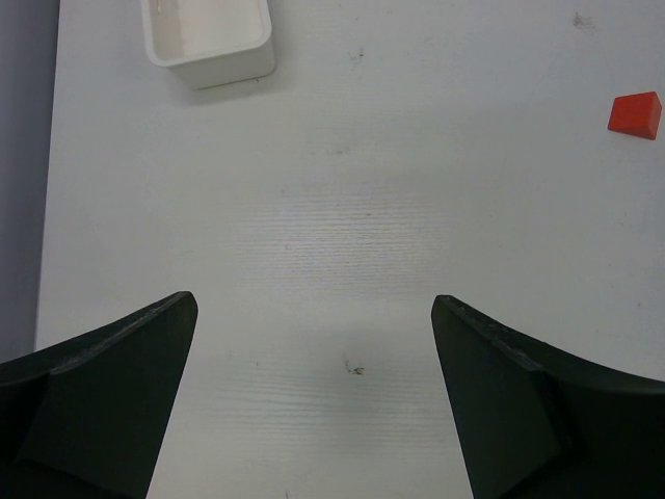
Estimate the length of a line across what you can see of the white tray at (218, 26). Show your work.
True size ~ 9.6 cm
Edges: (145, 44), (271, 44)
Size in the image = 271 - 145 = 126 px
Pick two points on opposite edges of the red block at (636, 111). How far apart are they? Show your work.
True size ~ 3.3 cm
Edges: (631, 134), (640, 93)
Size in the image = sqrt((640 - 631)**2 + (134 - 93)**2) = 42 px
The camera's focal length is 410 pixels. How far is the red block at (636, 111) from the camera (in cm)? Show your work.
Distance from the camera = focal length * true size / size in the image = 410 * 3.3 / 42 = 32.2 cm
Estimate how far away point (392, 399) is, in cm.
32.8
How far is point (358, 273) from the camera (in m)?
0.339
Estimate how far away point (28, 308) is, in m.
0.373
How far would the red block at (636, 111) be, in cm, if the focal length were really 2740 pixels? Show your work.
Distance from the camera = focal length * true size / size in the image = 2740 * 3.3 / 42 = 215.3 cm
